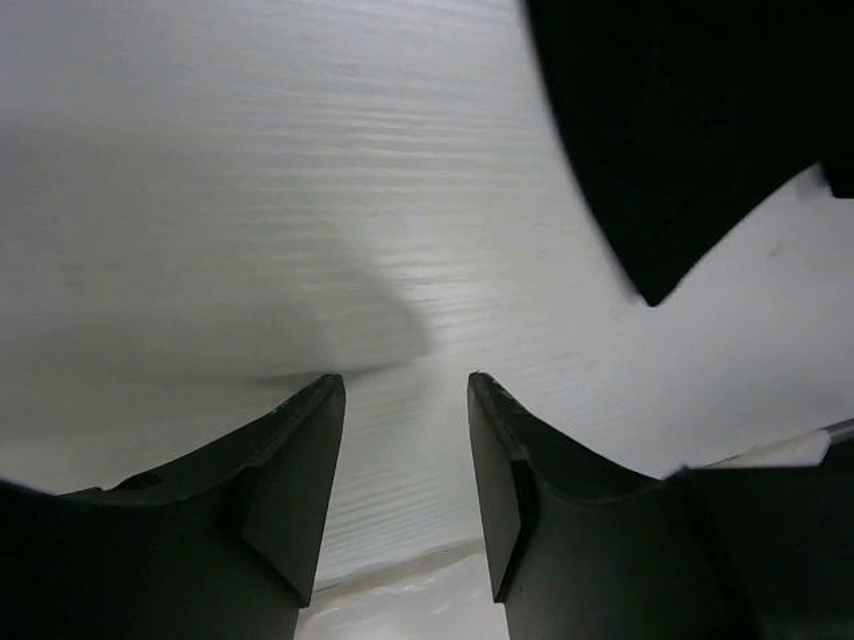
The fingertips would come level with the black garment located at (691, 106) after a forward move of 7.7 cm.
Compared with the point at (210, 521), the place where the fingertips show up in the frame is higher.
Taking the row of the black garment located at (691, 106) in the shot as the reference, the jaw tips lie below it.
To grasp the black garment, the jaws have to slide right.
